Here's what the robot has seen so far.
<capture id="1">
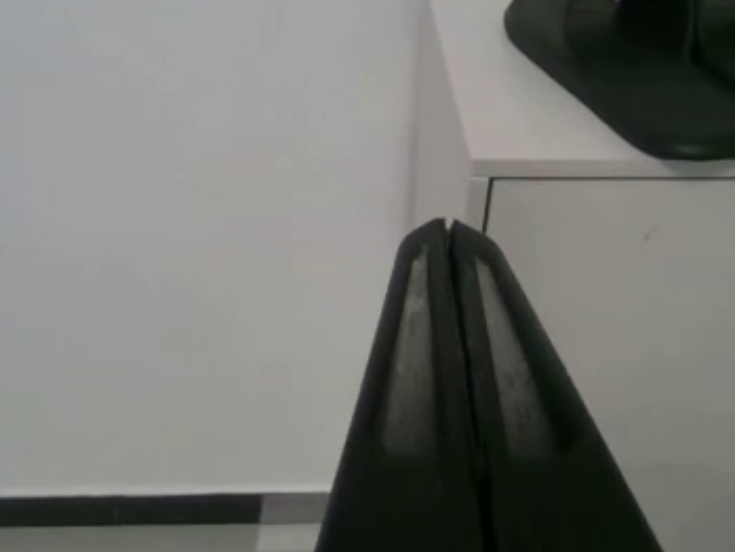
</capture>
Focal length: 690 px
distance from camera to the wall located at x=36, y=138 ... 50.6 centimetres
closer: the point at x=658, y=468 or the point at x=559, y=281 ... The point at x=559, y=281
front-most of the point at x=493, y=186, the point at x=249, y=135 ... The point at x=493, y=186
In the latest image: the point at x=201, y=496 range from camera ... 77.4 centimetres
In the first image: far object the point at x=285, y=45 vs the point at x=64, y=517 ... The point at x=64, y=517
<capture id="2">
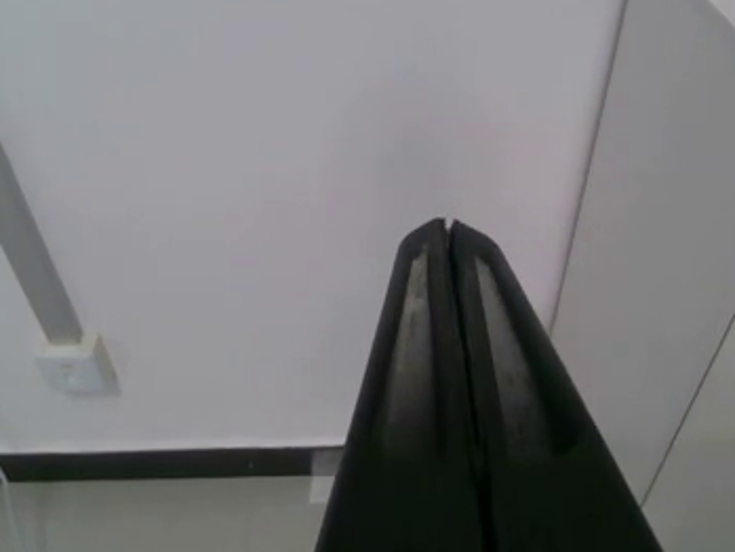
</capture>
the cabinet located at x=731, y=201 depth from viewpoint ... 33.1 centimetres
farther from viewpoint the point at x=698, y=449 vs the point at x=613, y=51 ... The point at x=613, y=51
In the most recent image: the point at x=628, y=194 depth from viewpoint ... 46.5 centimetres
